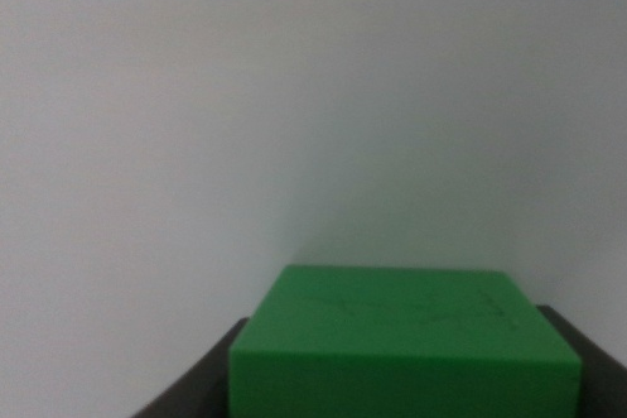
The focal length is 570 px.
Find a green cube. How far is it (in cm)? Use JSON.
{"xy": [386, 354], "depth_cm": 9.2}
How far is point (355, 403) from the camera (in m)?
0.092
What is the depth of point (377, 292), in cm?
12.4
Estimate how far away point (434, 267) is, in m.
0.144
